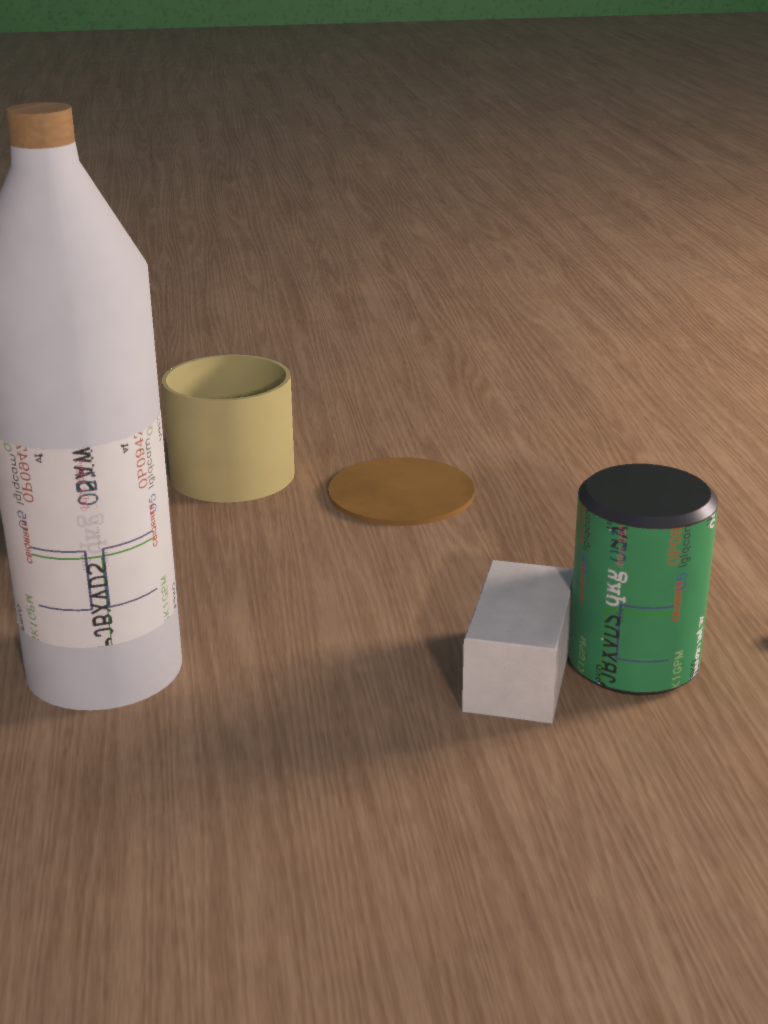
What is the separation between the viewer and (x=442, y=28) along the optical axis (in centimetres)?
324.3

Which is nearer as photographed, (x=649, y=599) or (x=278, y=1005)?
(x=278, y=1005)

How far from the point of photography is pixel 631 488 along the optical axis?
0.73 meters

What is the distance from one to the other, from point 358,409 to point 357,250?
473 mm

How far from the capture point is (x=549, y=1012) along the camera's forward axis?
0.55m

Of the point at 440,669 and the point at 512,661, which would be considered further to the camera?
the point at 440,669

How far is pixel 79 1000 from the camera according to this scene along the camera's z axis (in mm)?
558

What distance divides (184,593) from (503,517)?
0.23m

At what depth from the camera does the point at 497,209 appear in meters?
1.71

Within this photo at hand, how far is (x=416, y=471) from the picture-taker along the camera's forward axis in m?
1.00

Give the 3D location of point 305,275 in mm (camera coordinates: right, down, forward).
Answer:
(-84, -253, 1460)

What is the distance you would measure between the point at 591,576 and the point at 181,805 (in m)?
0.24

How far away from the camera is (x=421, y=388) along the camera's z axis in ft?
3.81

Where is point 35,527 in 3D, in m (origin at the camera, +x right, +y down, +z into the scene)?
(-0.178, 0.008, 0.695)

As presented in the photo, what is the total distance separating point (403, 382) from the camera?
1176mm

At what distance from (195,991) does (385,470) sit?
505mm

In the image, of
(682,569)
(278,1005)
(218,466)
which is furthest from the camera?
(218,466)
